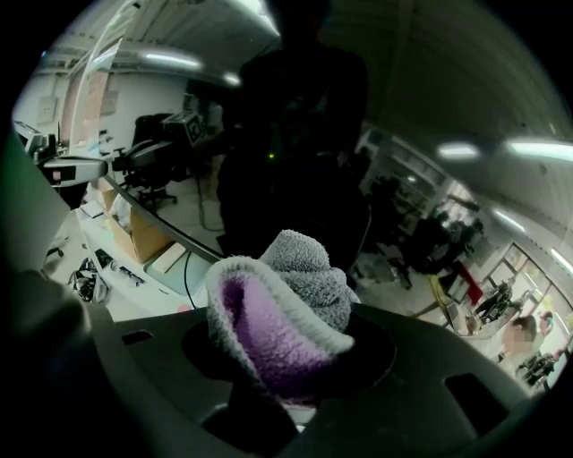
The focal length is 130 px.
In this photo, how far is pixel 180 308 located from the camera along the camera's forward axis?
1.197 ft

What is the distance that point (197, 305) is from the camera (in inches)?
15.80

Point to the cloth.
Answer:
(285, 313)
